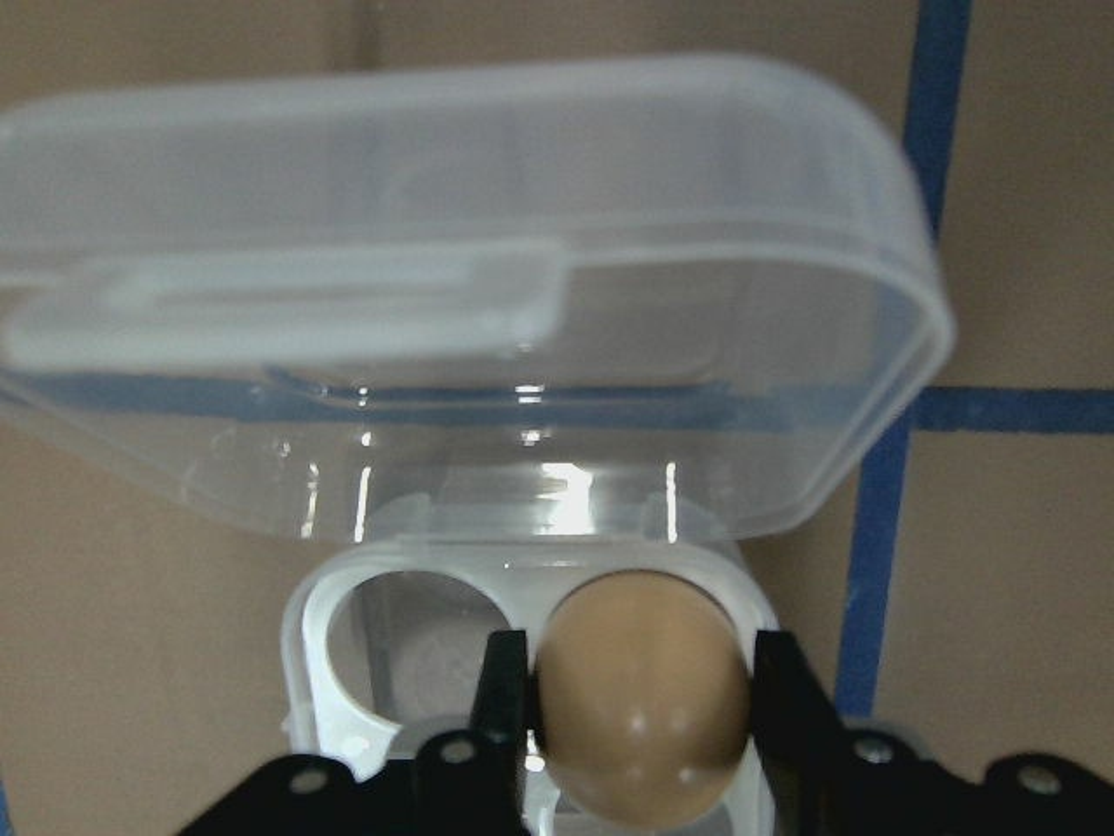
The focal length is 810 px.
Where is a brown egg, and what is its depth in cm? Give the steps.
Location: (644, 687)
Edges: (541, 709), (749, 690)
Apparent size = √((749 − 541)² + (709 − 690)²) = 209 px
True size ≈ 3.6 cm
Depth = focal length × true size / apparent size = 810 × 3.6 / 209 = 14.0 cm
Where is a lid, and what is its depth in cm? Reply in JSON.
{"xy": [604, 296], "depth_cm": 16.9}
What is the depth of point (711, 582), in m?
0.150
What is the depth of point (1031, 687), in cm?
19.8
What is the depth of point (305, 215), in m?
0.167
